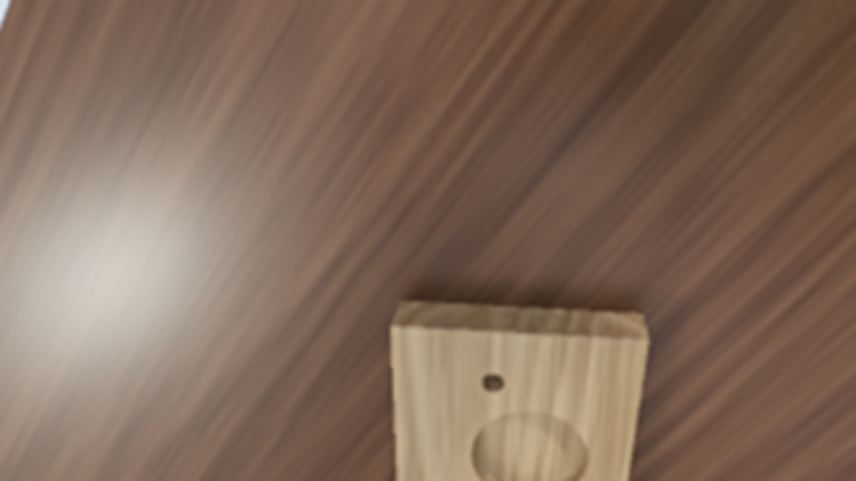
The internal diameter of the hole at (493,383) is 0.7 centimeters.
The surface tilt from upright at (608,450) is 90°.
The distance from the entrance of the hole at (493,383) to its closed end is 0.5 centimeters.
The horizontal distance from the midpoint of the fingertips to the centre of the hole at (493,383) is 2.1 centimeters.
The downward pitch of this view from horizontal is 64°.
